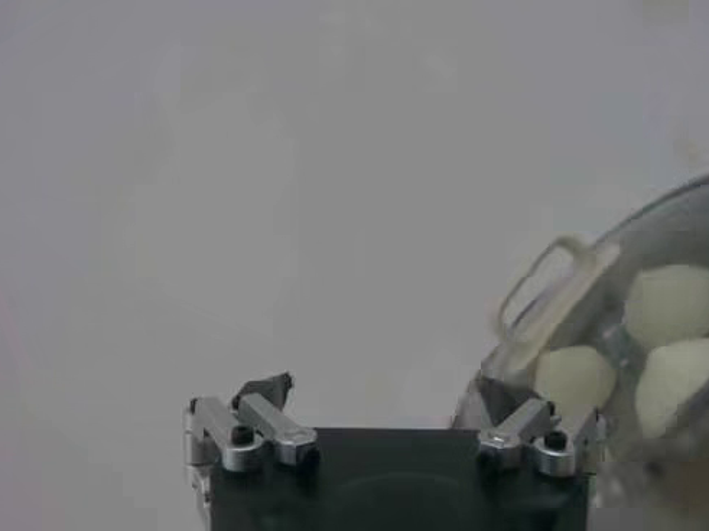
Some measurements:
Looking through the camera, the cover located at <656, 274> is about 38.3cm away.
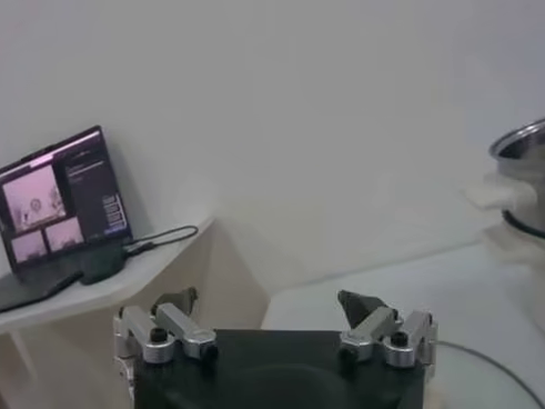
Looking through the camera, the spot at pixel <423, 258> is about 70.6cm away.
